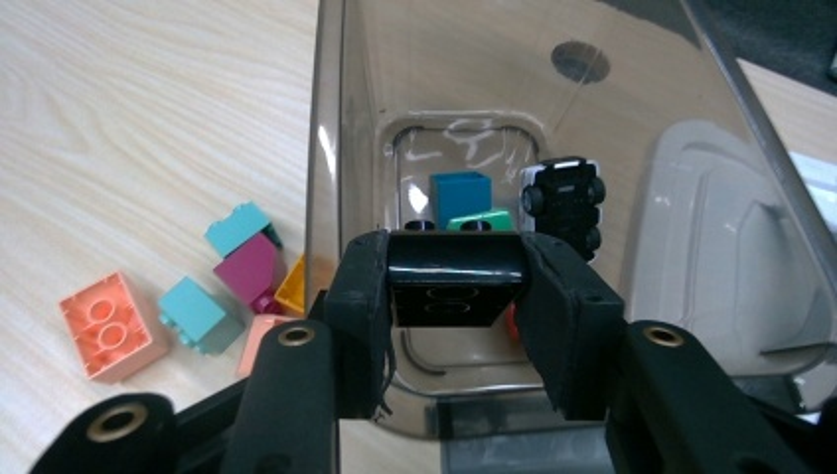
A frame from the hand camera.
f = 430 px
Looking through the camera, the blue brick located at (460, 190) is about 25 cm away.
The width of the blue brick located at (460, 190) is 3 cm.
